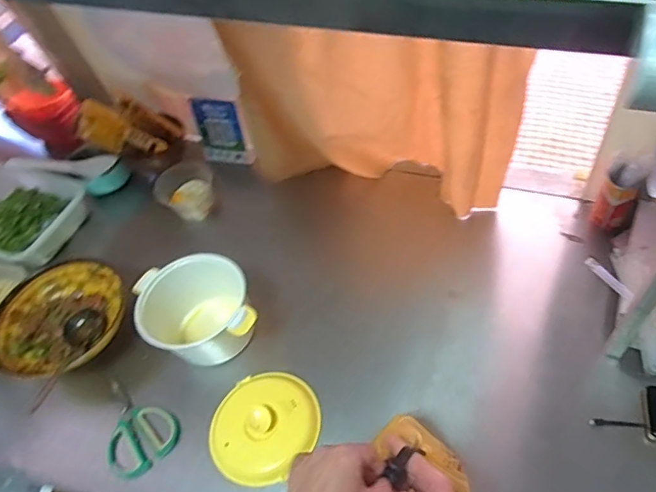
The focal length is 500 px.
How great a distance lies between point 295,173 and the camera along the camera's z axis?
115.1 cm

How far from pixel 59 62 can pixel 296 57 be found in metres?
0.66

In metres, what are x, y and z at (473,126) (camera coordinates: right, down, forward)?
(0.243, -0.198, 0.799)

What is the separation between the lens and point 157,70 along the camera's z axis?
1.18m

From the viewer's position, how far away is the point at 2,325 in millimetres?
982

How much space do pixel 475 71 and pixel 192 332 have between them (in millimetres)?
670

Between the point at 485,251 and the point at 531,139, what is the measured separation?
32.8 cm

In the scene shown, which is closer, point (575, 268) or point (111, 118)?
point (575, 268)

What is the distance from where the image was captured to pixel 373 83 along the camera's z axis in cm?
84.9

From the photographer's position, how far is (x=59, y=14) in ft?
3.44

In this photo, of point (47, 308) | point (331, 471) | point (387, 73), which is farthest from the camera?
point (47, 308)

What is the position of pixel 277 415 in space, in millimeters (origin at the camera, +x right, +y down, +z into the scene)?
(-74, 266, 791)

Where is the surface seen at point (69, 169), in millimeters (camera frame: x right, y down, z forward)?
(-590, -176, 1268)

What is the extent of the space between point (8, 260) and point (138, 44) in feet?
1.68

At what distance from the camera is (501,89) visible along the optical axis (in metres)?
0.77

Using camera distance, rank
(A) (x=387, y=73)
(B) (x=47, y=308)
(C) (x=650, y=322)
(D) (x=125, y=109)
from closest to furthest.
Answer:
(C) (x=650, y=322)
(A) (x=387, y=73)
(B) (x=47, y=308)
(D) (x=125, y=109)

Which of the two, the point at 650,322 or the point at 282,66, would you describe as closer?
the point at 650,322

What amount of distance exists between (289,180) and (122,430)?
0.59 metres

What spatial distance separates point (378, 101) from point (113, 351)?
664 mm

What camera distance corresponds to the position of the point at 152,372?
94.8cm

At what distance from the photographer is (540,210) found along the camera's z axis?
3.094ft

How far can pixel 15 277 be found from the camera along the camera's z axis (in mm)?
1104
